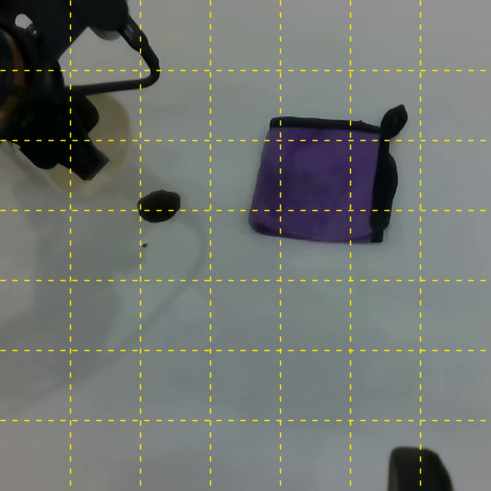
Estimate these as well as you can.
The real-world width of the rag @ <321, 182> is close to 4.5 inches.
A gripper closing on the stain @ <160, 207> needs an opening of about 1.4 inches.
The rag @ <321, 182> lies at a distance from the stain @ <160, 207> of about 5.3 inches.
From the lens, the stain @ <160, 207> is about 23.9 inches away.
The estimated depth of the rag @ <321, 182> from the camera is 23.6 inches.
